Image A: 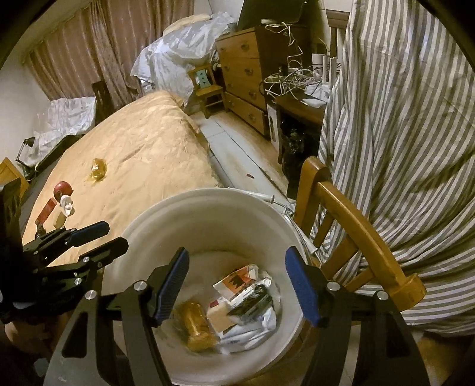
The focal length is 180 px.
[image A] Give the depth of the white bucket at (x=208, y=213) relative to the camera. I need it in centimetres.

26.7

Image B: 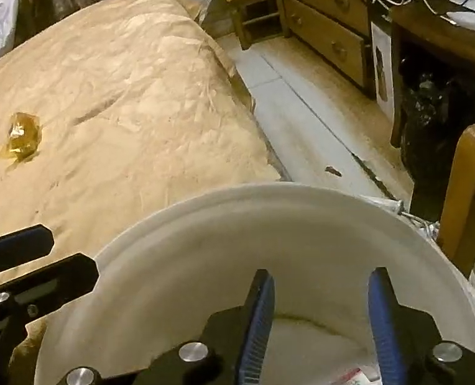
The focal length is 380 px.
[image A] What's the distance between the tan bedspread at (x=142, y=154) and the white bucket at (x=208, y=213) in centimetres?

29.9

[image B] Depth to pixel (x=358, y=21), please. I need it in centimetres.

112.4

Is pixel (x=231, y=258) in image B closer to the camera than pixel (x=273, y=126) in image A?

yes

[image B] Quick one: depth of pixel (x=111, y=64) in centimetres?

64.6

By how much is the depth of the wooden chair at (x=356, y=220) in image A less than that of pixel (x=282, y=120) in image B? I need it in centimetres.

113.1

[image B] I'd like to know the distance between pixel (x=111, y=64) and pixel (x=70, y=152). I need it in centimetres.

27.1

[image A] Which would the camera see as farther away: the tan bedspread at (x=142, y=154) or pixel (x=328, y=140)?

pixel (x=328, y=140)

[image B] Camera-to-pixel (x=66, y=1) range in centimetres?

216.7

